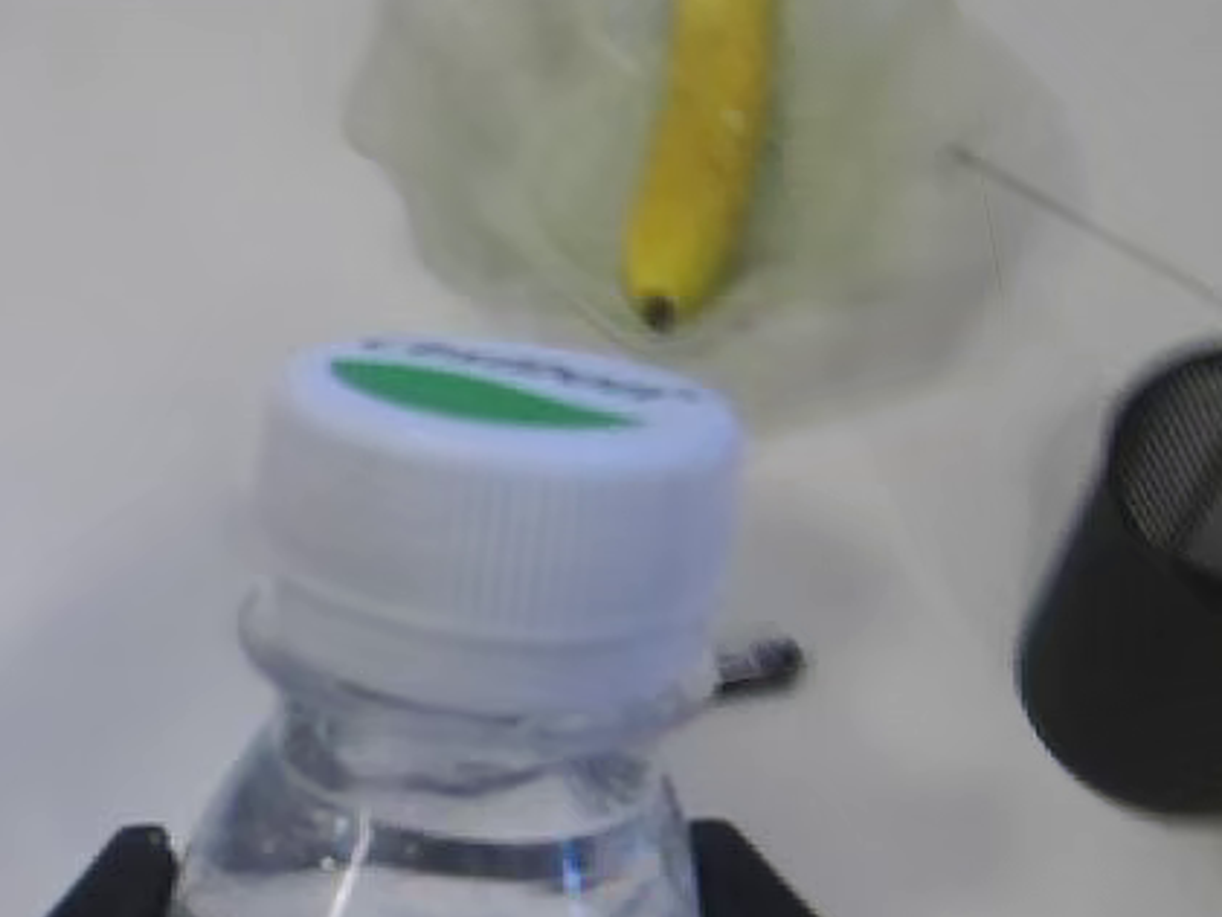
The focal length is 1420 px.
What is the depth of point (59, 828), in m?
0.45
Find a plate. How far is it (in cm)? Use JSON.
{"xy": [454, 68], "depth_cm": 57.2}
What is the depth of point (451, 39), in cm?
57.3
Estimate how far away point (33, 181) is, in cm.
58.7
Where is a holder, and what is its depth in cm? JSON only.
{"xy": [1197, 625], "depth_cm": 33.8}
